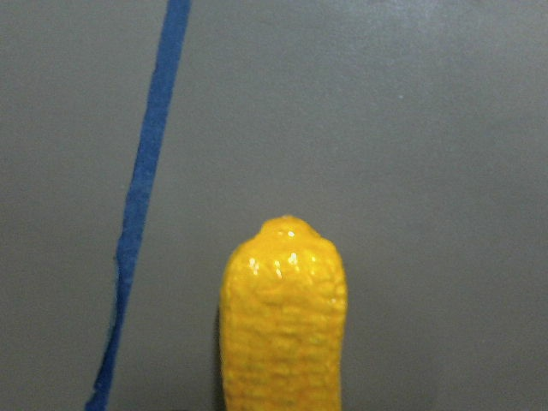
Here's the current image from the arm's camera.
**Along the viewing direction, how far away is the surface at x=147, y=93? Use millimetres.**
163 millimeters

**Which is the closer of the two, the surface at x=527, y=272 or the surface at x=278, y=336?**
the surface at x=278, y=336

**Depth of the surface at x=31, y=128 from the viewer? Use millimetres.**
166 millimeters

**How far away from the viewer does the surface at x=276, y=190 sit? Use millimetres.**
161 millimeters

**Distance between the surface at x=276, y=190 and the surface at x=31, y=128 please
Use millimetres.**
107 millimeters

**From where this photo was taken, how far away is the surface at x=509, y=92? Use millimetres.**
154 millimeters

**i need the depth for the surface at x=515, y=48
Use millimetres.**
154 millimeters

